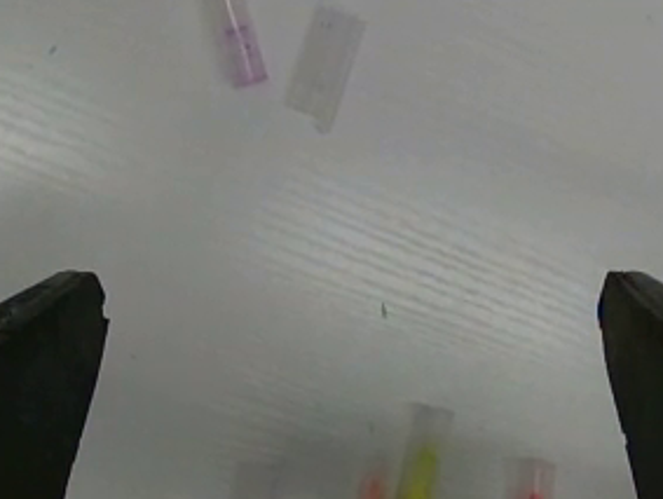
pixel (8, 354) depth (from camera): 11.7cm
lens-to-pixel (373, 315) distance: 34.2cm
pixel (45, 474) distance from lens: 13.0cm
